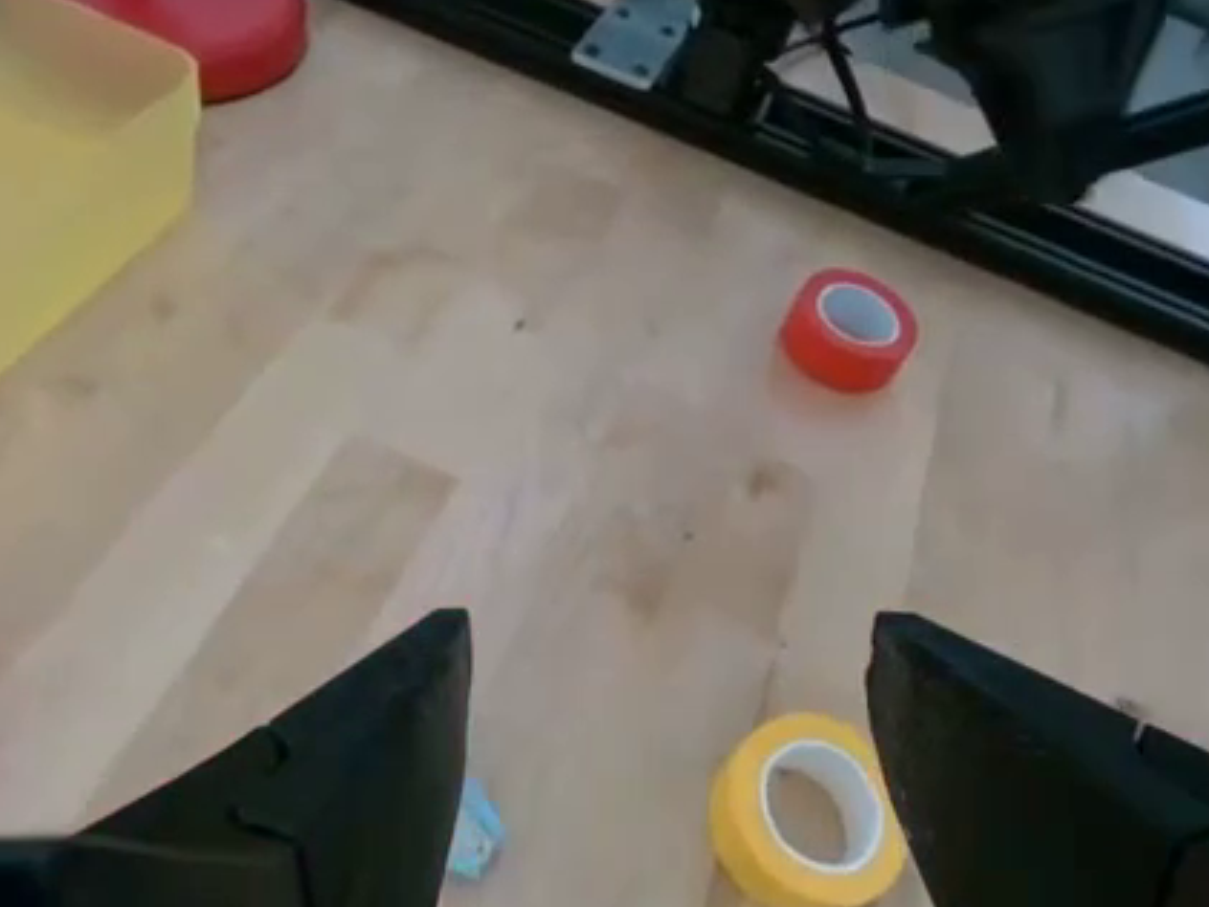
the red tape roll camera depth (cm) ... 44
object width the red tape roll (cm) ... 6
